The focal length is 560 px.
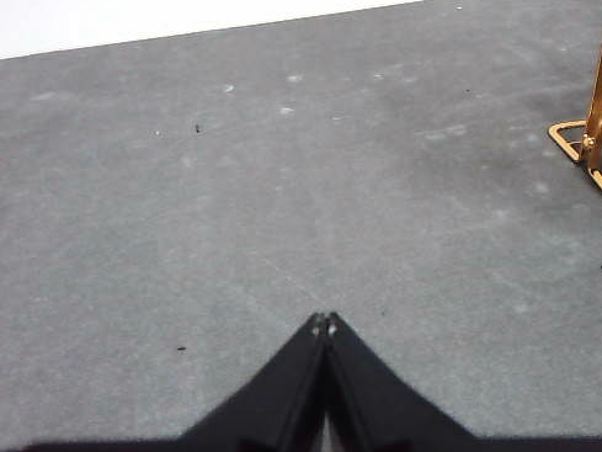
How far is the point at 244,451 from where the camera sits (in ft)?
0.19

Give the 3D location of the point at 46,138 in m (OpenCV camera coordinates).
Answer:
(-0.217, -0.075, 0.489)

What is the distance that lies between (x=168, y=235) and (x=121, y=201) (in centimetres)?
6.1

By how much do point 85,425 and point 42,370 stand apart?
46 mm

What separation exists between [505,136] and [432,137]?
5.3 cm

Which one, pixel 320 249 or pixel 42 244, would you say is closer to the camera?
pixel 320 249

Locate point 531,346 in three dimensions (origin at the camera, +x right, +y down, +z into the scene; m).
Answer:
(0.106, 0.056, 0.254)

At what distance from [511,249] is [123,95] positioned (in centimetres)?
40.4

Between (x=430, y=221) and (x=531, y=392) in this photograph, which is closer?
(x=531, y=392)

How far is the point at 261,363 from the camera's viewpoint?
0.870 ft

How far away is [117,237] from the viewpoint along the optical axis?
36.1cm

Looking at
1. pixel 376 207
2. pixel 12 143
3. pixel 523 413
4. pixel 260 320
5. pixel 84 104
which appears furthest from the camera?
pixel 84 104

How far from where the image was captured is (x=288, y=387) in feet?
0.31

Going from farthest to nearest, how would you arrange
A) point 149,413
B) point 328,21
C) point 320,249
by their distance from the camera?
point 328,21 > point 320,249 > point 149,413

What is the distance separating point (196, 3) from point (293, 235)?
1.467 ft

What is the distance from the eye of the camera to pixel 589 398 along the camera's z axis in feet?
0.75

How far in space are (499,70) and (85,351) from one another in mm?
415

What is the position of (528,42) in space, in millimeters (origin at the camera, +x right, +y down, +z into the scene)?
(227, -183, 548)

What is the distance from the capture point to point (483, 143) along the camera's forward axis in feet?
1.32

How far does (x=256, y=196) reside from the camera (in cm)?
38.1

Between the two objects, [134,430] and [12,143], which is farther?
[12,143]

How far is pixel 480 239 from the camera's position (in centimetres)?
31.8

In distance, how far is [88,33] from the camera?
677 mm
